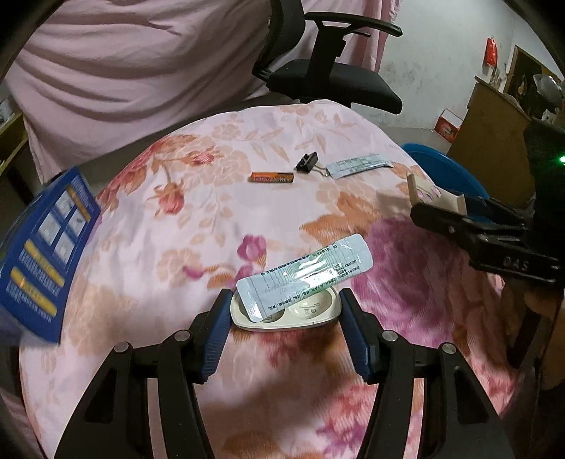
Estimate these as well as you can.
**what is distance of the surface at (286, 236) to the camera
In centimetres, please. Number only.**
15.9

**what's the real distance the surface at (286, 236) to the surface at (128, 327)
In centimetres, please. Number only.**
13.4

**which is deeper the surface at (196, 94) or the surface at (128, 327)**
surface at (196, 94)

